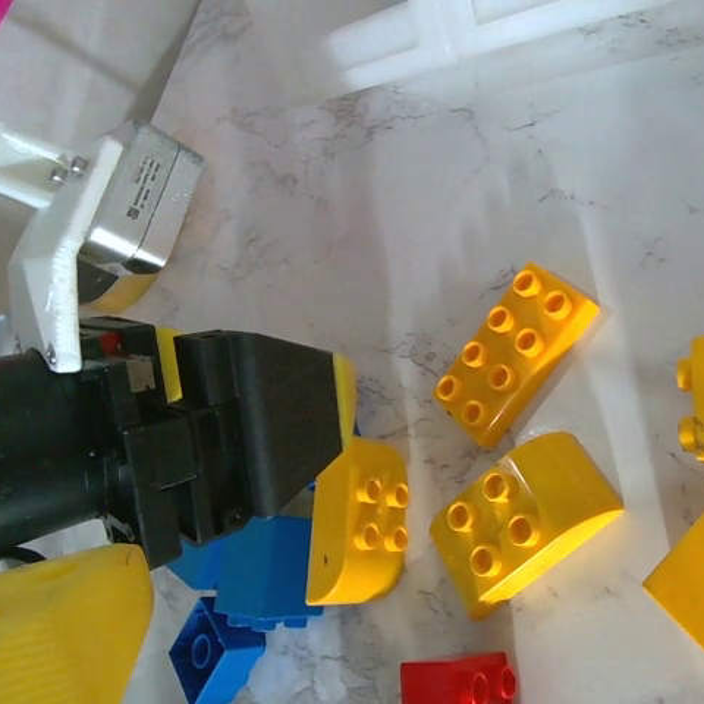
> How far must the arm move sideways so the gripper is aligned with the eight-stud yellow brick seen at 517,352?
right: 2.9 cm
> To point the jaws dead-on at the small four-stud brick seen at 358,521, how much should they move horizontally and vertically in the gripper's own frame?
left: 2.7 cm and down: 6.8 cm
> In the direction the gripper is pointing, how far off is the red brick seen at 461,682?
about 4.0 cm
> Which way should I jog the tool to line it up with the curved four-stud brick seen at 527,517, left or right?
right
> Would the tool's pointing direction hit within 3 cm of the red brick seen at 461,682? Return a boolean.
false
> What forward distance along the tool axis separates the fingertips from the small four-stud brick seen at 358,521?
about 9.3 cm
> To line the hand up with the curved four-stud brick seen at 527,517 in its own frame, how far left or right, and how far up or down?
right: 2.7 cm and down: 4.3 cm
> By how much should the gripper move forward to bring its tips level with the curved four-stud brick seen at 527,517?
about 6.6 cm
